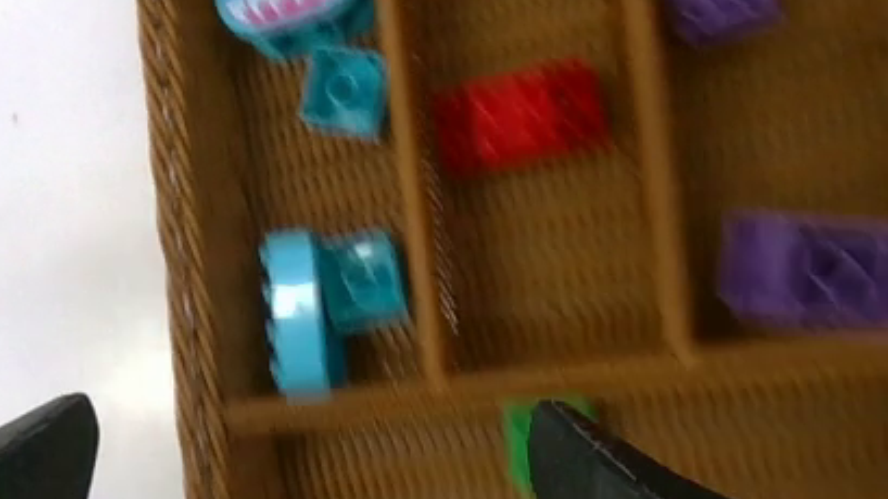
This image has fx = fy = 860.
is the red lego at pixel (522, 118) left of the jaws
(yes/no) no
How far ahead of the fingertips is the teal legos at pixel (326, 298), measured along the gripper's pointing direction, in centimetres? 14.9
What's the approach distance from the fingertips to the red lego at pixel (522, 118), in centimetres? 18.9
